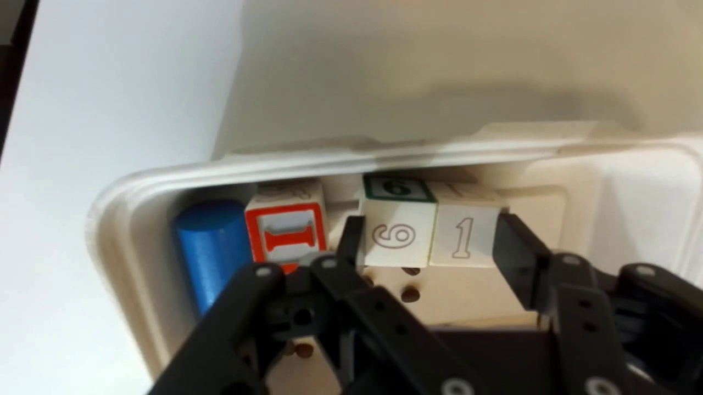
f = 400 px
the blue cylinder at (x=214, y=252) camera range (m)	0.164
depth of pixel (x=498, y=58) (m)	0.172
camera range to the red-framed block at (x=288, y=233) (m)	0.157
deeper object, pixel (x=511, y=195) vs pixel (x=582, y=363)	pixel (x=511, y=195)
